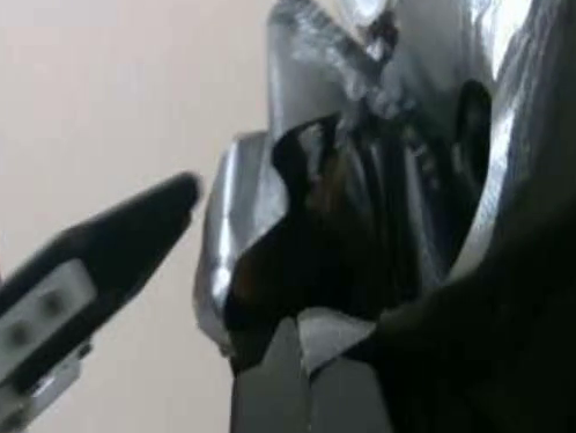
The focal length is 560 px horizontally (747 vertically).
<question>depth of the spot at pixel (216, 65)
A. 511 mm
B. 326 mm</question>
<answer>A</answer>
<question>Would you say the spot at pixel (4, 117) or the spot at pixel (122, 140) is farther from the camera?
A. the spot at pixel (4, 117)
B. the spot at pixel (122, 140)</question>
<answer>A</answer>
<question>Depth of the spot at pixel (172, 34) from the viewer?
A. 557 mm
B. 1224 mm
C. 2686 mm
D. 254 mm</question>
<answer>A</answer>
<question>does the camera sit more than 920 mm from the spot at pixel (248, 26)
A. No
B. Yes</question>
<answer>A</answer>
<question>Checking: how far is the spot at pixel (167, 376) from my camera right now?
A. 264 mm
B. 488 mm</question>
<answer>B</answer>
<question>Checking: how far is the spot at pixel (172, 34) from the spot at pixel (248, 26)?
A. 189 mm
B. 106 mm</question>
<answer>B</answer>
